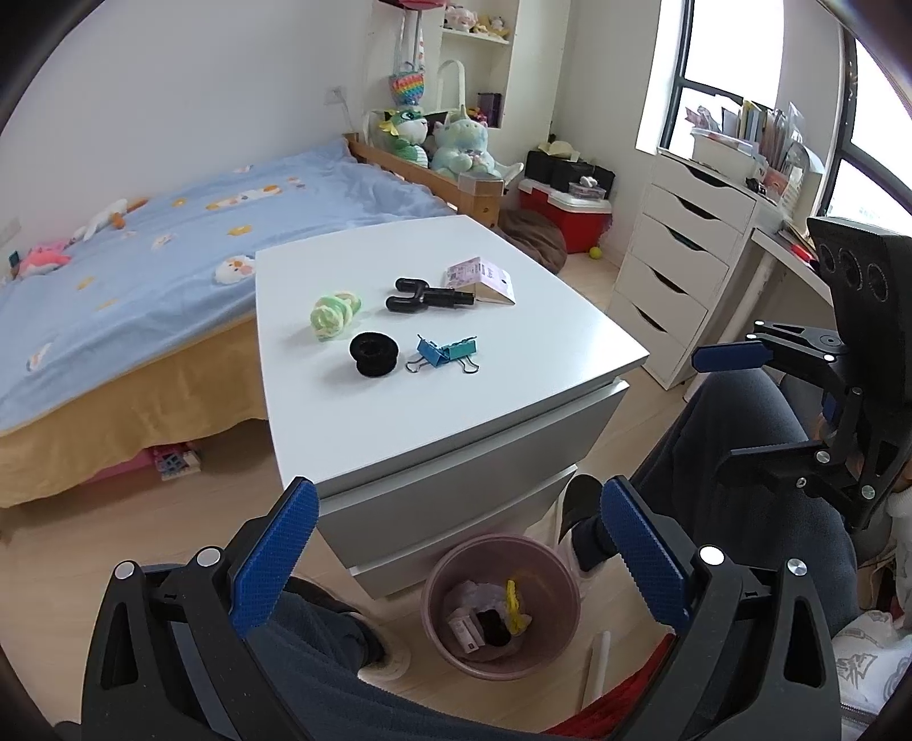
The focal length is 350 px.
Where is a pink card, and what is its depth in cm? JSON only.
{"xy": [482, 280], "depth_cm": 34.2}
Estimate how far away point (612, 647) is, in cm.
49.6
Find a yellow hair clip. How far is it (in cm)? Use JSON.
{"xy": [514, 606], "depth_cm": 49.8}
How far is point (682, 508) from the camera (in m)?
0.321
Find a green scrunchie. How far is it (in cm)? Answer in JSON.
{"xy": [332, 311], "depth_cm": 27.5}
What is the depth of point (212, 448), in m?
0.710
